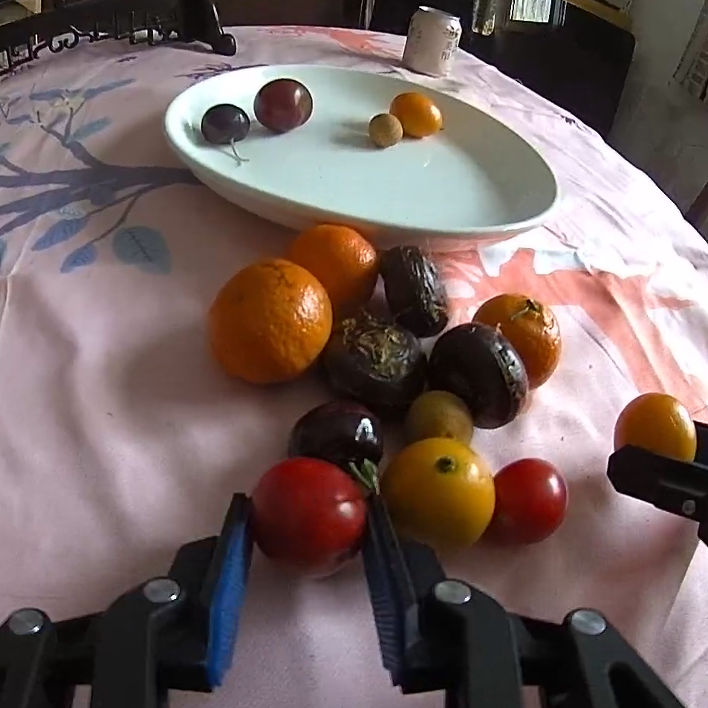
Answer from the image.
Jaw opening for the small orange fruit seen at (x=269, y=318)? Report lengths in millimetres. A rough figure will do. Digits only.

45

How do the small orange fruit seen at (x=269, y=318) and the white oval plate seen at (x=472, y=183) compare, which is closer to the camera?

small orange fruit

Can you tell how far the dark red tomato seen at (x=306, y=506) is from the camera? Report lengths in millimetres. A rough figure will do. Digits only.

105

